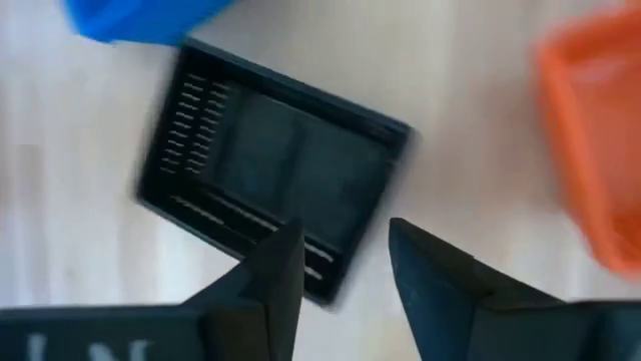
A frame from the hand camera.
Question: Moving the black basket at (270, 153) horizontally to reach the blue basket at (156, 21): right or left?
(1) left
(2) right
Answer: 1

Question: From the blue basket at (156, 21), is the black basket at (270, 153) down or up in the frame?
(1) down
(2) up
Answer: 1

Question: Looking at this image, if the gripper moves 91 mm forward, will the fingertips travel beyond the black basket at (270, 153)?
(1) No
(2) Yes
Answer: 1

